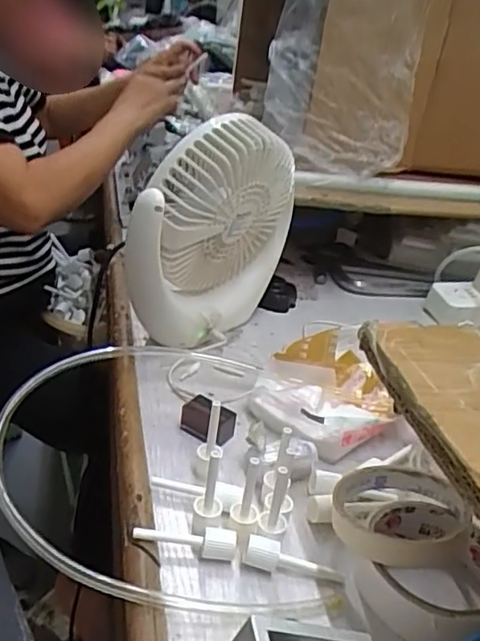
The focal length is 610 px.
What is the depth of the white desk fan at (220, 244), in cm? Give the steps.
Endpoints: (249, 115), (163, 346)
Physical size ≈ 23.5 cm
Size in the image = √((249 - 163)² + (346 - 115)²) = 246 px
Distance = focal length × physical size / size in the image = 610 × 23.5 / 246 = 58.3 cm
